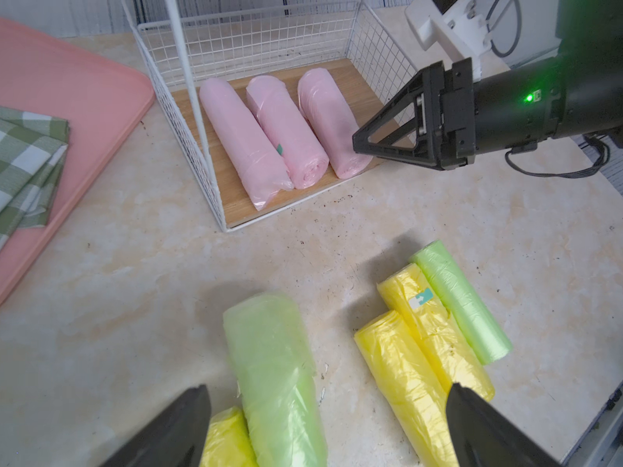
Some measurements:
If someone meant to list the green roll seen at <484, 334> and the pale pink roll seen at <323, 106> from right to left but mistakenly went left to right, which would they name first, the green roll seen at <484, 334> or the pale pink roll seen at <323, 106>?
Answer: The pale pink roll
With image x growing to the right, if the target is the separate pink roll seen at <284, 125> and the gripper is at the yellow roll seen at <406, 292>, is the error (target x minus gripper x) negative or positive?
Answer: Negative
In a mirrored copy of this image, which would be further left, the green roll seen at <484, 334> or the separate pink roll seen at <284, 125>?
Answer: The green roll
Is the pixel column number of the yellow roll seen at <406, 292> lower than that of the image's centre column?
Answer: No
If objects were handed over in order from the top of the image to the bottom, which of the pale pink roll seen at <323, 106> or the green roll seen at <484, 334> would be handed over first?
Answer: The pale pink roll
